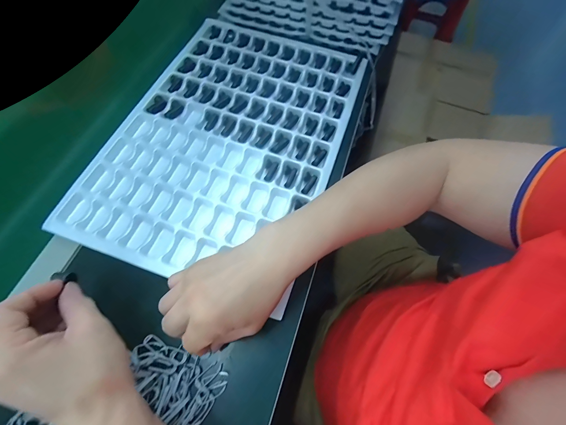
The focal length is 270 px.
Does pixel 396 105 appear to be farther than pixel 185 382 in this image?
Yes

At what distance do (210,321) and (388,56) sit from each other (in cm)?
121.9

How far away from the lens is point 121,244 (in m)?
0.348

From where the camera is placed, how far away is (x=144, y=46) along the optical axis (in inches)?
35.24

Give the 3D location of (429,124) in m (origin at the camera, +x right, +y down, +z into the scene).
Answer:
(0.635, -0.379, 1.162)

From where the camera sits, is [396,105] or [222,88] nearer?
[222,88]

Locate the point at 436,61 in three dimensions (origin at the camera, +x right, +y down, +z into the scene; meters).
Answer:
(0.662, -0.649, 1.156)

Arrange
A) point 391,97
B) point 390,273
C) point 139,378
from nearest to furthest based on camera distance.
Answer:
point 139,378 < point 390,273 < point 391,97

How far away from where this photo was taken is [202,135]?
0.419 metres

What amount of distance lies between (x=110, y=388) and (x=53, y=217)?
24.6cm

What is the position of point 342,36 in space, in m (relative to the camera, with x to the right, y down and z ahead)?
(0.111, -0.329, 0.503)

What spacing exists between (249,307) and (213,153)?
0.259 meters

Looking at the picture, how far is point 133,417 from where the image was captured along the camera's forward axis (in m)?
0.214

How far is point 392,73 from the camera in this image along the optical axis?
3.632 feet

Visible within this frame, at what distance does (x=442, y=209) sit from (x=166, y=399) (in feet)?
1.223

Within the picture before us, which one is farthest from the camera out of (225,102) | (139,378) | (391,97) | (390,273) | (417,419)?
(391,97)

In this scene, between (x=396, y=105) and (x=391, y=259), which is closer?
(x=391, y=259)

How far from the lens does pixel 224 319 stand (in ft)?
0.765

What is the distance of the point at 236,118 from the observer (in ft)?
1.419

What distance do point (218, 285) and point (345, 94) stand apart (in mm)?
387

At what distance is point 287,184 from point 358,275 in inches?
11.95

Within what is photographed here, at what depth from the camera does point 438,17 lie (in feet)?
5.076

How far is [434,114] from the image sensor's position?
1133 mm
